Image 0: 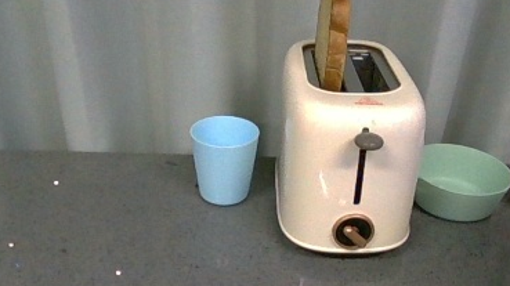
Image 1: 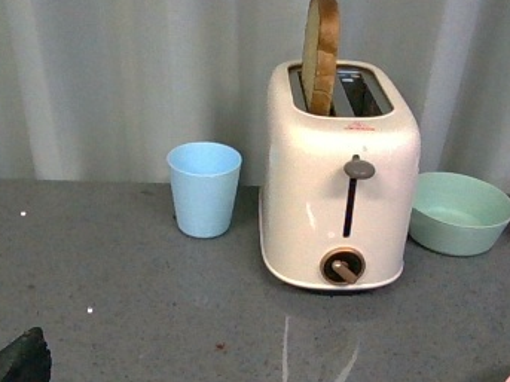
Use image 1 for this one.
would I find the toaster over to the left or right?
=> right
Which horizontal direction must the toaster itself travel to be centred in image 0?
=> left
